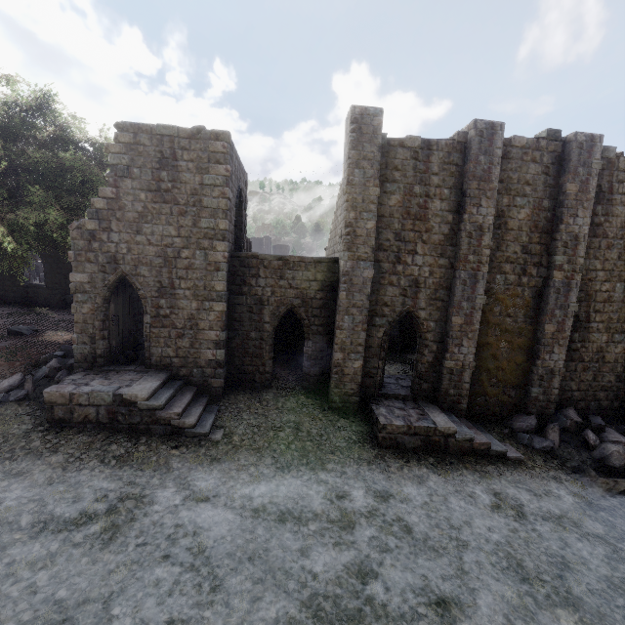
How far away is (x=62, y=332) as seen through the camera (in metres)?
18.0

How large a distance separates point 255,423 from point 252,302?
5232mm

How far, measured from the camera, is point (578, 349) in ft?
47.9

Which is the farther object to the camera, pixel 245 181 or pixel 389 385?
pixel 245 181

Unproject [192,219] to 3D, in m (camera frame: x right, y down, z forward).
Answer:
(-4.78, -3.73, 12.49)

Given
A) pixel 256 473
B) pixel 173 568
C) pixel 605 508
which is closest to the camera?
pixel 173 568

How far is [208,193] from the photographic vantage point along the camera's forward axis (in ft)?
40.7

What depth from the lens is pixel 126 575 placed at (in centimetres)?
709

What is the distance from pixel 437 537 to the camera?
9.05 m

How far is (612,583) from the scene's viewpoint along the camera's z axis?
331 inches

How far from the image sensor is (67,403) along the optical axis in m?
10.8

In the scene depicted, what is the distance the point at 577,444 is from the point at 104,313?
20.7 m

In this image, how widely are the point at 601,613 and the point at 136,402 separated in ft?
46.8

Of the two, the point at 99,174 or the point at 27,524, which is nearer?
the point at 27,524

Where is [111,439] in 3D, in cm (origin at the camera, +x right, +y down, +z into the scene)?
(-680, 432, 1059)

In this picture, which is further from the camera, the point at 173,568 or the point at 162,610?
the point at 173,568

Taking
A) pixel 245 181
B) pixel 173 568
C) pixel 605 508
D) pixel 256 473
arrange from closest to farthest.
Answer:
1. pixel 173 568
2. pixel 256 473
3. pixel 605 508
4. pixel 245 181

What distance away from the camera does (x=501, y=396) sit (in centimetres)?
1466

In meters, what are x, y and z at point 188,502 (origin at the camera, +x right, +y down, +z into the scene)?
(-3.56, 5.48, 9.02)

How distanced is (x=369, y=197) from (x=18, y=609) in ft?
48.9

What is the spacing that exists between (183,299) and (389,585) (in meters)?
11.5

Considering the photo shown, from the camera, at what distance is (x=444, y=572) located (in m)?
8.07

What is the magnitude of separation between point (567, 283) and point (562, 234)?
84.6 inches
